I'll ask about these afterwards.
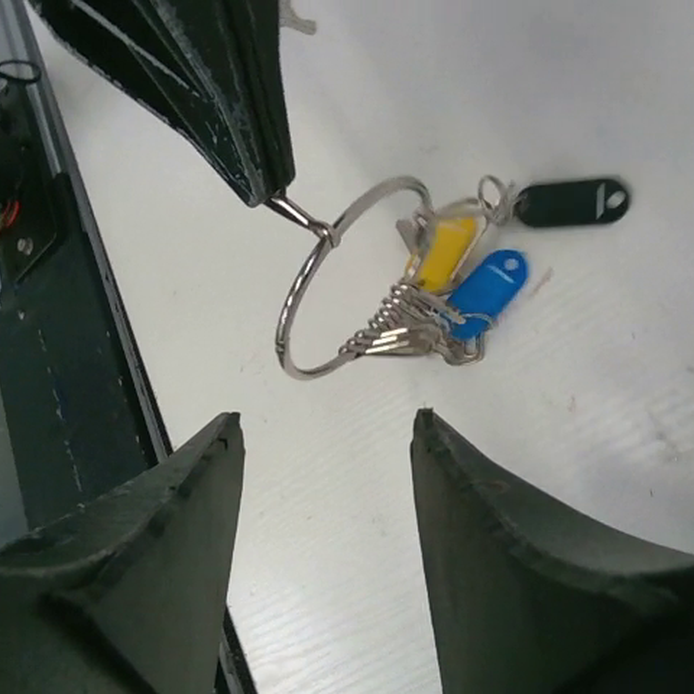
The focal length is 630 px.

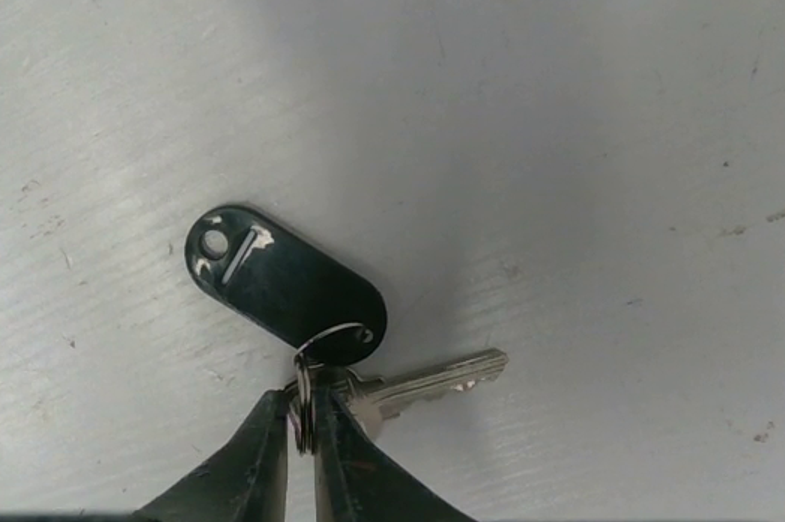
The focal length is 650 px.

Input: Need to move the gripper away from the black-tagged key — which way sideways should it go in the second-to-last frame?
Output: Left
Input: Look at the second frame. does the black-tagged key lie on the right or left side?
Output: Left
